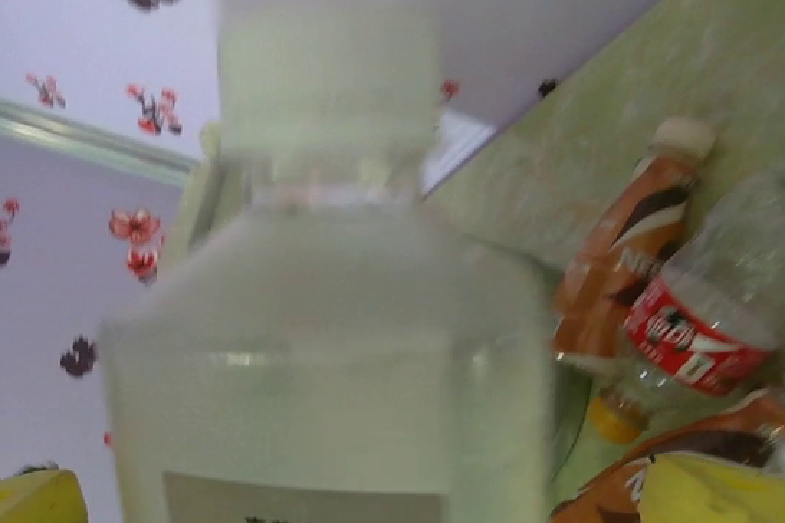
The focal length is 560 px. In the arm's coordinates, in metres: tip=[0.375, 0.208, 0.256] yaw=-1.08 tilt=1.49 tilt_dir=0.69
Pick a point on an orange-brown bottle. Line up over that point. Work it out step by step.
Orange-brown bottle: at (627, 249)
Spot straight below the gripper: right of the image
Offset right in the image ≈ -0.033 m
Offset up in the image ≈ 0.216 m
Image right, in the arm's axes = (cos(yaw), sin(yaw)) = (cos(-1.08), sin(-1.08)) = (0.471, -0.882)
Image up, in the arm's axes = (-sin(yaw), cos(yaw)) = (0.882, 0.471)
Move = offset right * image right + offset up * image up = -0.033 * (0.471, -0.882) + 0.216 * (0.882, 0.471) = (0.175, 0.131) m
Target = tip + move = (0.375, 0.208) + (0.175, 0.131) = (0.550, 0.339) m
Distance to move = sqrt(0.175^2 + 0.131^2) = 0.219 m
Lined up before the move (within 0.02 m)? 0.219 >= 0.02, so no
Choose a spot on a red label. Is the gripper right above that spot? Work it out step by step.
Red label: at (693, 328)
Spot straight below the gripper: right of the image
Offset right in the image ≈ -0.026 m
Offset up in the image ≈ 0.138 m
Image right, in the arm's axes = (cos(yaw), sin(yaw)) = (cos(-1.08), sin(-1.08)) = (0.471, -0.882)
Image up, in the arm's axes = (-sin(yaw), cos(yaw)) = (0.882, 0.471)
Move = offset right * image right + offset up * image up = -0.026 * (0.471, -0.882) + 0.138 * (0.882, 0.471) = (0.109, 0.088) m
Target = tip + move = (0.375, 0.208) + (0.109, 0.088) = (0.484, 0.296) m
Distance to move = sqrt(0.109^2 + 0.088^2) = 0.140 m
Lined up (within 0.02 m)? 0.140 >= 0.02, so no
